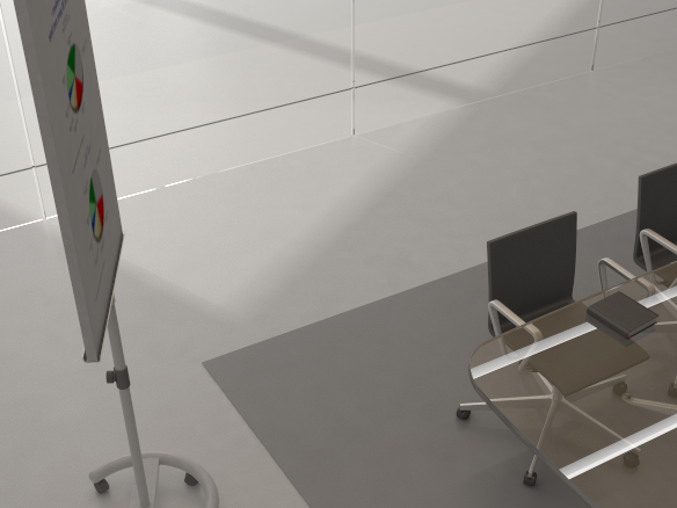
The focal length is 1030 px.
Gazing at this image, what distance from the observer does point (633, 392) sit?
10.4ft

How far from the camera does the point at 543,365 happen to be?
10.8 ft

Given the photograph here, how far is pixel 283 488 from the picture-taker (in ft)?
12.6

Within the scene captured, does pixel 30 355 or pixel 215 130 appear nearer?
pixel 30 355

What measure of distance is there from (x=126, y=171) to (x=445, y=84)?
2.07 meters

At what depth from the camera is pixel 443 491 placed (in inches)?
150

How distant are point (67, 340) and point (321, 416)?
1.25m

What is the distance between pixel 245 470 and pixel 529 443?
4.36 feet

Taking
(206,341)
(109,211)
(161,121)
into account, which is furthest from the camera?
(161,121)

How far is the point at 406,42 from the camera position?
20.0 feet

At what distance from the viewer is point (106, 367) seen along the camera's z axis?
4445 millimetres

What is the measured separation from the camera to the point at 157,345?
15.0ft

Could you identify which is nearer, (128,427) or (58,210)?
(58,210)

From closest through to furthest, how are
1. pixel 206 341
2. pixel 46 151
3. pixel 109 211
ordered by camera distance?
pixel 46 151
pixel 109 211
pixel 206 341

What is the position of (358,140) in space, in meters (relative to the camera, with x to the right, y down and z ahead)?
(0.12, -0.67, 6.19)

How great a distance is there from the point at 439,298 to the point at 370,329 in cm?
41

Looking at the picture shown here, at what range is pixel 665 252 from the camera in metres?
4.37

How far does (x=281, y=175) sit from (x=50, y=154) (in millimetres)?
3363

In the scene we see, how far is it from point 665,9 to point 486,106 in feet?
5.19

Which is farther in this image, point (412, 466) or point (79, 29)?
point (412, 466)

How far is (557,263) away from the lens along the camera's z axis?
13.0 feet

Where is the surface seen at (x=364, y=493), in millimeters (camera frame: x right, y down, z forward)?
(97, 895, 3795)

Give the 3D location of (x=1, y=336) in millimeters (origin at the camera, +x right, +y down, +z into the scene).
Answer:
(-1503, 372, 4631)
